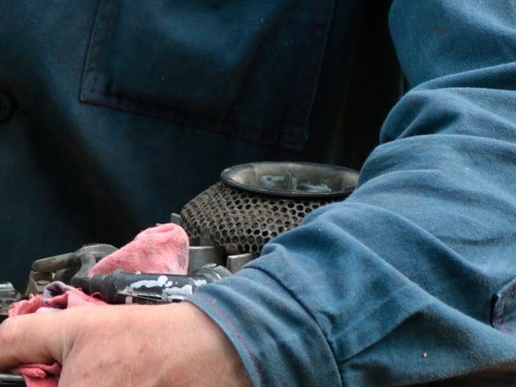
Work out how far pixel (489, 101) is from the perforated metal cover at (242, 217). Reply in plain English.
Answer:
Close to 0.15 m.
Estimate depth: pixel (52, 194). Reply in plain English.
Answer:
Estimated at 1.57 m.
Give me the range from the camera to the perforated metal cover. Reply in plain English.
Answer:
I'd estimate 1.33 m.
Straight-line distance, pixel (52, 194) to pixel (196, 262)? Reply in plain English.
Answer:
About 0.26 m.
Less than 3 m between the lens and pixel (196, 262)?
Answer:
Yep
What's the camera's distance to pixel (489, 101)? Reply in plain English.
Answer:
Looks like 1.28 m.
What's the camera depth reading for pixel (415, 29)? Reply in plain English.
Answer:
Approximately 1.36 m.
